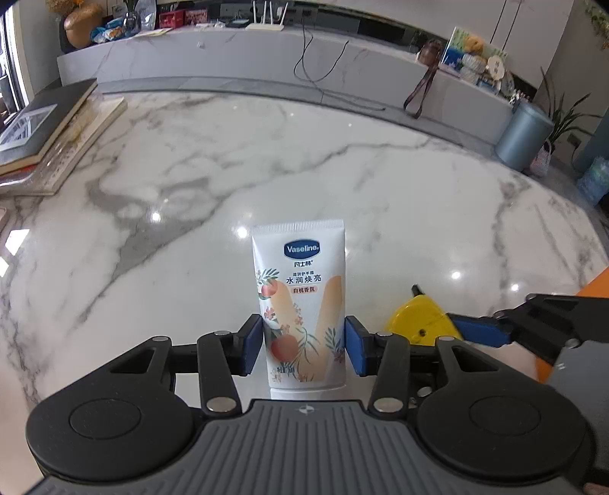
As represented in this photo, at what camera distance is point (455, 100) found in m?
1.274

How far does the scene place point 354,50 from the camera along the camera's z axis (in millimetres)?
1171

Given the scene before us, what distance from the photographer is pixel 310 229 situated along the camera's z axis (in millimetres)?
127

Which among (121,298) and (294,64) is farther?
(294,64)

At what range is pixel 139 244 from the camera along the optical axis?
0.207 m

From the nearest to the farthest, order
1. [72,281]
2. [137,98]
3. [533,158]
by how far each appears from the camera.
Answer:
[72,281]
[137,98]
[533,158]

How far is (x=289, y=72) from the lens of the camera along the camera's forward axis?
1311 millimetres

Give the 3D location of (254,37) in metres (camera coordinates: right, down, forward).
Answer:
(-0.274, -1.141, 1.161)

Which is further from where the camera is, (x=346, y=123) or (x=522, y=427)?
(x=346, y=123)

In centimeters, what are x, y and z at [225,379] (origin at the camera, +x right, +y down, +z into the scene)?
(-2.3, 3.5, 7.2)

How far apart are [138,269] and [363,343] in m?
0.178

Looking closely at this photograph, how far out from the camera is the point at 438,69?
3.889 feet

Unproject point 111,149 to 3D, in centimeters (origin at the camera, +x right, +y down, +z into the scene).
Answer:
(-24.4, -13.2, 27.6)

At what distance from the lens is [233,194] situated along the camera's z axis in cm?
25.3

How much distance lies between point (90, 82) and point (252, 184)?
1.153ft

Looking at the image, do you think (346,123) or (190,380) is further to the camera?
(346,123)

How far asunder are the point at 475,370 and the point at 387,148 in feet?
1.058

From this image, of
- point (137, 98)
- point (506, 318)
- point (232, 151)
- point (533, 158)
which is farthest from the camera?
point (533, 158)

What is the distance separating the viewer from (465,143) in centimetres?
132.2

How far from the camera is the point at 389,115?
132.3 cm

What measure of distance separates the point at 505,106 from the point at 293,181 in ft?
5.593

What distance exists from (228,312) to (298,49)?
1.497m

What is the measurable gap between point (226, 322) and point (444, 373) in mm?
147
